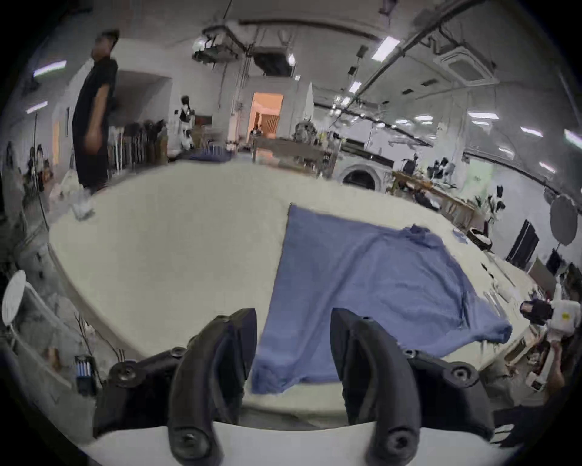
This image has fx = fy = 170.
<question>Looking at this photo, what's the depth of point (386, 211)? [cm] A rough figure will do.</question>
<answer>78 centimeters</answer>
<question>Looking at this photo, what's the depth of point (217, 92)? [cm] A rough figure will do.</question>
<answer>437 centimeters</answer>
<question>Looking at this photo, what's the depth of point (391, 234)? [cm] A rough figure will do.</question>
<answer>53 centimeters</answer>
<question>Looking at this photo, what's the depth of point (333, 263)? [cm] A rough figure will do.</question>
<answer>36 centimeters</answer>
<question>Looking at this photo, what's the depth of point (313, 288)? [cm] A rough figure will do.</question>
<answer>30 centimeters</answer>
